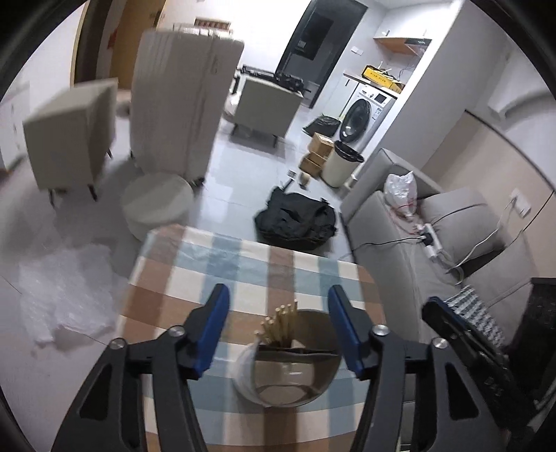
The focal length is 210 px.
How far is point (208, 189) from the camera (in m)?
1.06
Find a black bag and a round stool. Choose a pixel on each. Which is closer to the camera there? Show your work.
Black bag: at (295, 219), depth ≈ 103.5 cm
Round stool: at (156, 205), depth ≈ 64.7 cm
Comparison: 64.7 < 103.5
Answer: round stool
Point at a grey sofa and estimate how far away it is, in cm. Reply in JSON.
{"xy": [399, 278], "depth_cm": 72.0}
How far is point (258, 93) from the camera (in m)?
1.25
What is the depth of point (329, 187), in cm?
151.6
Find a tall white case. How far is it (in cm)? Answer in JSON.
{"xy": [184, 101], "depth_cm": 59.1}
